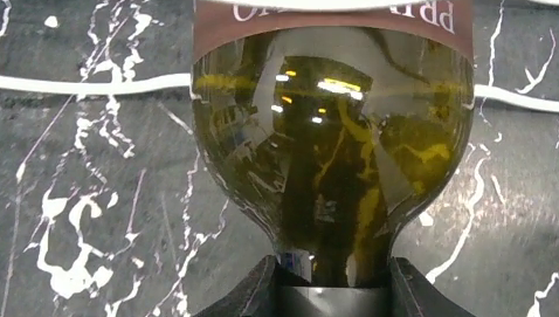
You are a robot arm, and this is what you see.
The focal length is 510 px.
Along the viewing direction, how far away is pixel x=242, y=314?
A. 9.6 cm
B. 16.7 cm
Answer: A
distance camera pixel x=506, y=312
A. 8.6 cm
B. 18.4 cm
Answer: B
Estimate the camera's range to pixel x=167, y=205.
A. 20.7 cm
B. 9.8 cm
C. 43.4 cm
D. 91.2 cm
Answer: A
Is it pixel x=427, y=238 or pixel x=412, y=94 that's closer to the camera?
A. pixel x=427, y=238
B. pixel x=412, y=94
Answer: B
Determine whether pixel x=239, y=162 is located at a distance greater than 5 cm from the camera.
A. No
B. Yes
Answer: B
